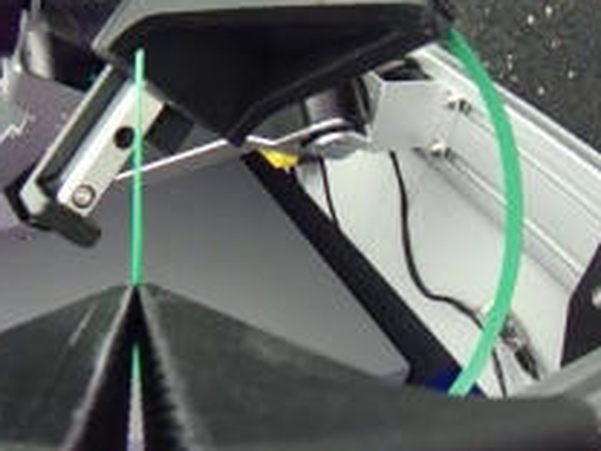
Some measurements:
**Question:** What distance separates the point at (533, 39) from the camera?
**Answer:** It's about 428 millimetres away.

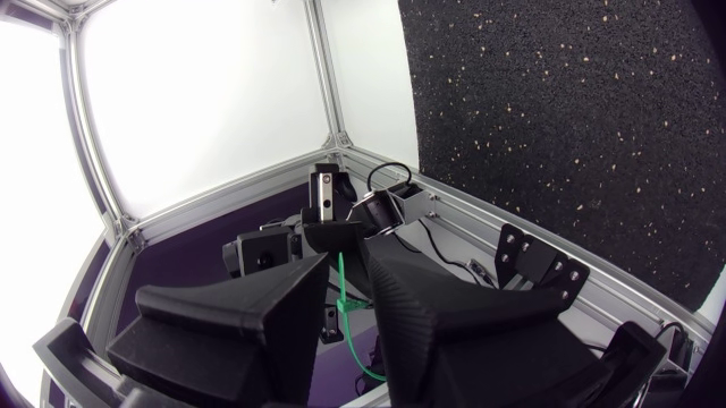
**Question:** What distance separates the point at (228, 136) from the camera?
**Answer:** It's about 662 millimetres away.

